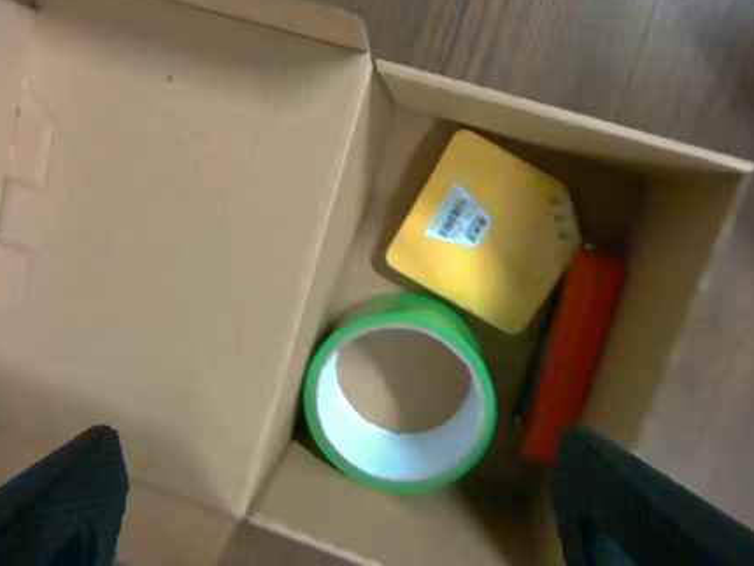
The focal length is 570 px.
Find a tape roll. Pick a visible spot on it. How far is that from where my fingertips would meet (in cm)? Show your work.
Where the fingertips would meet: at (339, 453), depth ≈ 9.5 cm
Tape roll: at (400, 461), depth ≈ 28.8 cm
Forward = object depth - fingertip depth = 28.8 - 9.5 = 19.3 cm
Right of the fingertips ≈ 2.9 cm
Down from the fingertips ≈ 7.3 cm
Total distance = √(forward² + right² + down²) = √(19.3² + 2.9² + 7.3²) = 20.8 cm
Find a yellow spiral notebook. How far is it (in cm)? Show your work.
Location: (486, 242)
Opposite edges: (421, 193), (561, 274)
Apparent size = √((561 - 421)² + (274 - 193)²) = 162 px
Real size ≈ 7.9 cm
Distance from the camera = focal length × real size / apparent size = 570 × 7.9 / 162 = 27.8 cm
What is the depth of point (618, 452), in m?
0.080
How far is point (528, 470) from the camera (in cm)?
31.2
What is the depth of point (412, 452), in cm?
29.5
